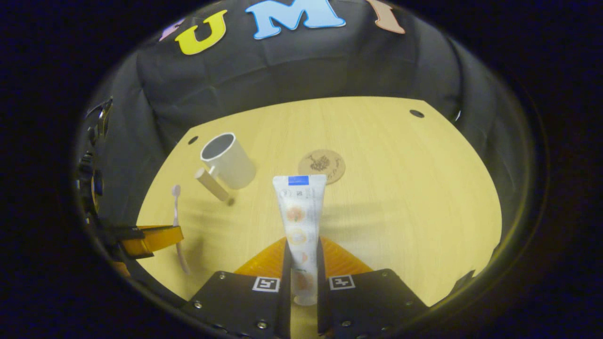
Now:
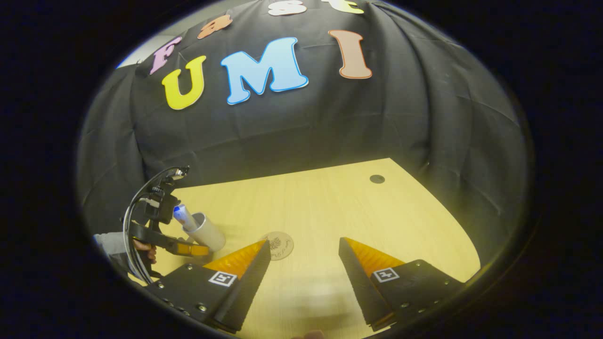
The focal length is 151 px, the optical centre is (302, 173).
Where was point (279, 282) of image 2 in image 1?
[334, 208]
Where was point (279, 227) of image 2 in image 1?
[324, 146]
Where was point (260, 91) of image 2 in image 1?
[292, 27]
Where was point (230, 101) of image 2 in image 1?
[257, 37]
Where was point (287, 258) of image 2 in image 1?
[340, 182]
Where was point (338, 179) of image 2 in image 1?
[378, 109]
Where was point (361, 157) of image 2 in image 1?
[396, 94]
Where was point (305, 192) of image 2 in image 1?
[346, 116]
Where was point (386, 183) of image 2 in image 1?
[426, 119]
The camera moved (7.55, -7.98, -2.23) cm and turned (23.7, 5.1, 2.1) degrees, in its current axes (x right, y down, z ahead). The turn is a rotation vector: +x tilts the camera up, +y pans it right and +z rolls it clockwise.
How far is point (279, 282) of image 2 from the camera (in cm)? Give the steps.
Match in image 1: (334, 208)
Lens distortion: too large to triangulate
Depth by eye: about 20.5 cm
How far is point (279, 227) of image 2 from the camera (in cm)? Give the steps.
Match in image 1: (324, 146)
Lens distortion: too large to triangulate
Depth by eye: about 34.4 cm
